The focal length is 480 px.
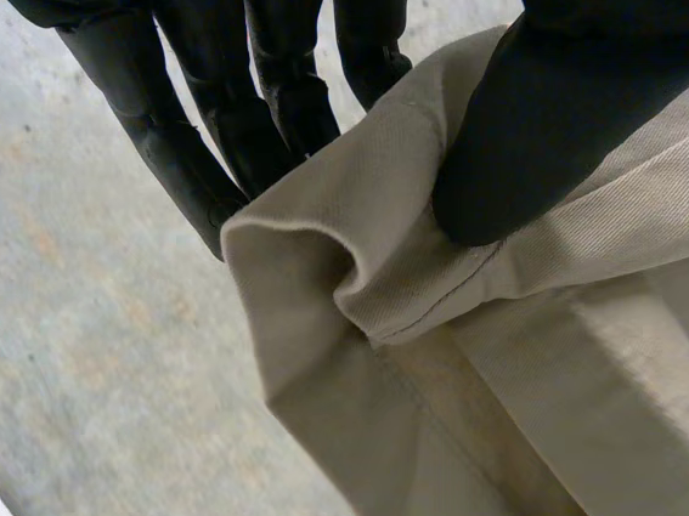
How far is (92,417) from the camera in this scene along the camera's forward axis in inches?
25.79

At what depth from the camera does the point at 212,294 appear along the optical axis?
0.697 metres

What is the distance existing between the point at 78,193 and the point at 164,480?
0.420 metres

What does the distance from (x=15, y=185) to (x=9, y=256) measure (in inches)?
3.91

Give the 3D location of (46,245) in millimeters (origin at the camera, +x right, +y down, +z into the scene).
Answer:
(-412, -17, 663)

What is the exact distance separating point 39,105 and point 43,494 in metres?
0.534

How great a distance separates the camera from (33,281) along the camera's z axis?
657 mm

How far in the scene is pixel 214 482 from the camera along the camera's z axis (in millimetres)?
670

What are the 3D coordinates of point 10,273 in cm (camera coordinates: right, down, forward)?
(-45.7, 2.2, 65.3)

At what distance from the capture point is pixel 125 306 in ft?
2.214

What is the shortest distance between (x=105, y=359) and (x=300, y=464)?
0.314 meters

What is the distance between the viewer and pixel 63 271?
664 millimetres

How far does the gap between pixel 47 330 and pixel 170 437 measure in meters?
0.224

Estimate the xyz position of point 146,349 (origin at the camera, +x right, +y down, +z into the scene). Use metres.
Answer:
(-0.280, 0.129, 0.675)

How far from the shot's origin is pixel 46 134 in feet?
2.199

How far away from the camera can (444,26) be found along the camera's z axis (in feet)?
2.731

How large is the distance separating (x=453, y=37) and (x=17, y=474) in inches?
37.20

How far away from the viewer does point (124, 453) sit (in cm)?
65.7
